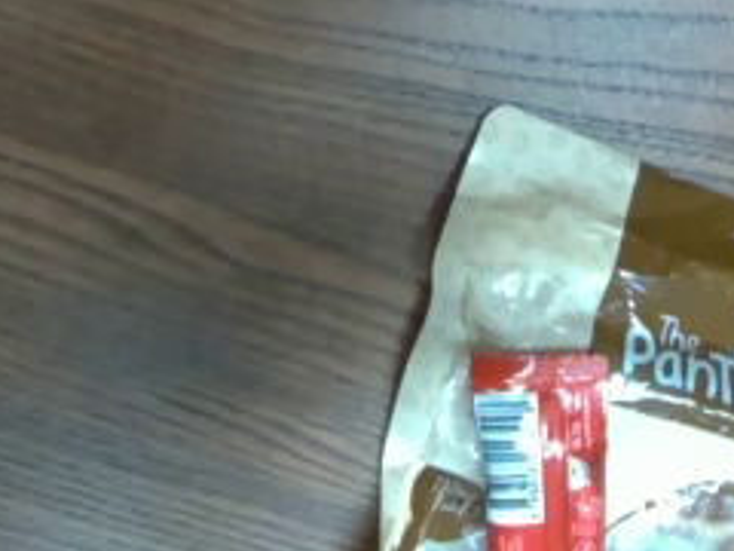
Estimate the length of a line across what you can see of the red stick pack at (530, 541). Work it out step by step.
Real size ≈ 2.8 cm
Edges: (490, 541), (604, 541)
Size in the image = 604 − 490 = 114 px
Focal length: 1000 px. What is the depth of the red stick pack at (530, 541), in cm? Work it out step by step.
Distance = focal length × real size / size in the image = 1000 × 2.8 / 114 = 24.6 cm
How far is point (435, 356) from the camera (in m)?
0.261
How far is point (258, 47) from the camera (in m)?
0.257
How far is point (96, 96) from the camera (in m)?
0.256
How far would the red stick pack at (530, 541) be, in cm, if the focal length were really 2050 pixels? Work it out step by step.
Distance = focal length × real size / size in the image = 2050 × 2.8 / 114 = 50.4 cm
